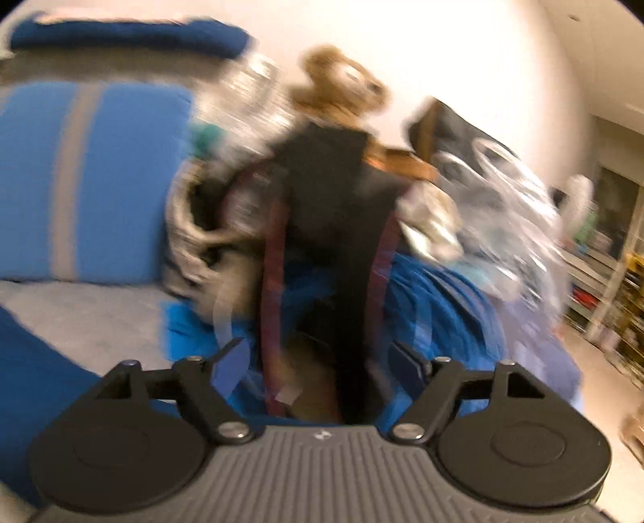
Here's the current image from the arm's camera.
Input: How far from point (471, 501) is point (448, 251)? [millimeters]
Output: about 311 mm
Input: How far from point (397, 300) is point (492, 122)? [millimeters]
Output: about 1300 mm
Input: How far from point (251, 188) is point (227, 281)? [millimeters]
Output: about 131 mm
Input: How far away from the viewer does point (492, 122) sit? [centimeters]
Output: about 109.3 cm
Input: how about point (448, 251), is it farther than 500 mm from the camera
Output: no
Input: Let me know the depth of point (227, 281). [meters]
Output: about 0.353 m
